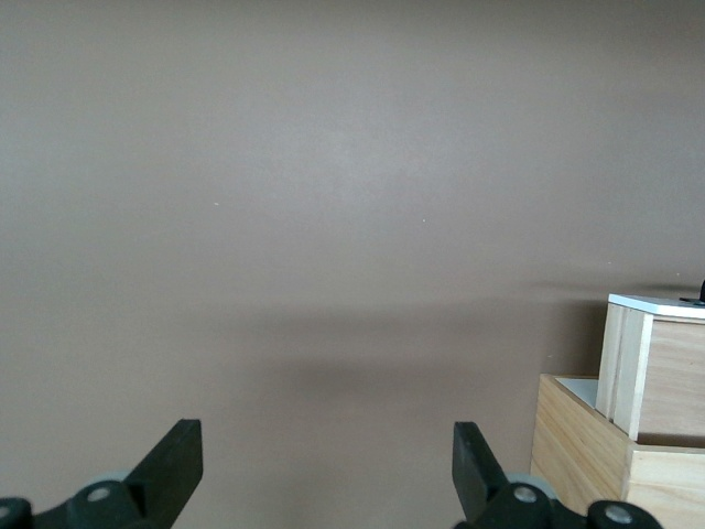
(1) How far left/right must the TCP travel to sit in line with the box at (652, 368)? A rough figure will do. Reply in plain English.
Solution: Taken left-right from the claw, the box at (652, 368) is located 32 cm to the right.
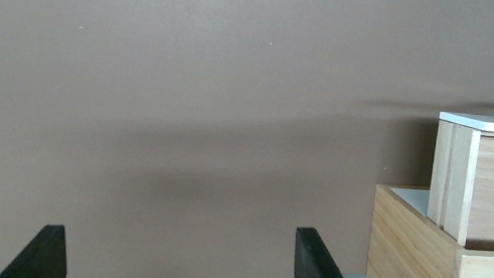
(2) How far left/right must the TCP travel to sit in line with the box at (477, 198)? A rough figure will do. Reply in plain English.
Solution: Taken left-right from the claw, the box at (477, 198) is located 32 cm to the right.
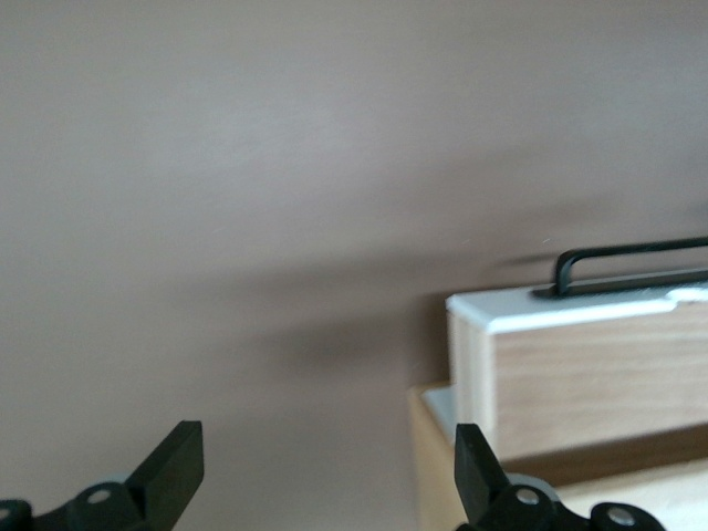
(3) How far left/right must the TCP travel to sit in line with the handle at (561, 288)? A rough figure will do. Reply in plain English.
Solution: Taken left-right from the claw, the handle at (561, 288) is located 17 cm to the right.
